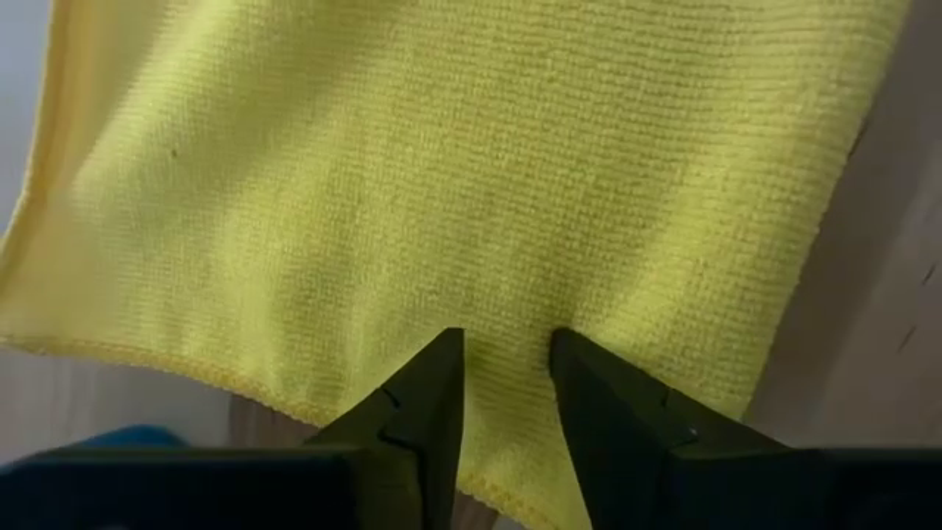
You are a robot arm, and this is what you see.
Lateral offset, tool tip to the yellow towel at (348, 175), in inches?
1.6 inches left
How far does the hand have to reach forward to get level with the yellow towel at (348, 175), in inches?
0.7 inches
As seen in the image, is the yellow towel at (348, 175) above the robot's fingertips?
yes
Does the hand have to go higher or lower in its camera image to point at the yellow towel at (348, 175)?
up
